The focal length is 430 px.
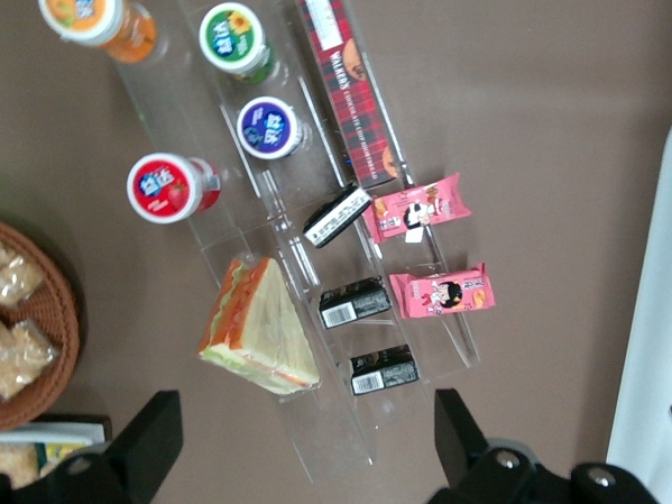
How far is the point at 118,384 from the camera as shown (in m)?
0.614

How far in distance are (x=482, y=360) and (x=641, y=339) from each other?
22.8 cm

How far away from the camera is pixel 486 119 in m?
0.550

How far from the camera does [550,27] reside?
1.734 ft

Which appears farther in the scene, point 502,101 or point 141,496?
point 502,101

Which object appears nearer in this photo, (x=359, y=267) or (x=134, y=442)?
(x=134, y=442)

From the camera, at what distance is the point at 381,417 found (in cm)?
62.3

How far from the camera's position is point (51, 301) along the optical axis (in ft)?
1.859

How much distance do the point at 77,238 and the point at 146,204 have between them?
30.6cm

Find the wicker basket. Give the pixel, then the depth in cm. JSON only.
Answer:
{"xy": [26, 346], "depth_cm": 55.2}

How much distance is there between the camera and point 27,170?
21.88 inches

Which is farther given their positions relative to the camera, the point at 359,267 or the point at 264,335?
the point at 359,267

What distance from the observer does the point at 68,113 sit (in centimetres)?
54.3

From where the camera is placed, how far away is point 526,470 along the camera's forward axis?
9.2cm

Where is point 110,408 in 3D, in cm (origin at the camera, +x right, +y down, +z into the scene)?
(-32.4, 22.4, 62.1)

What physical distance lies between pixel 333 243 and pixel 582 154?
347mm

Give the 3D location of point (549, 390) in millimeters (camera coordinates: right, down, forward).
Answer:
(309, 200, 622)

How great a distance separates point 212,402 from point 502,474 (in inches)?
23.44
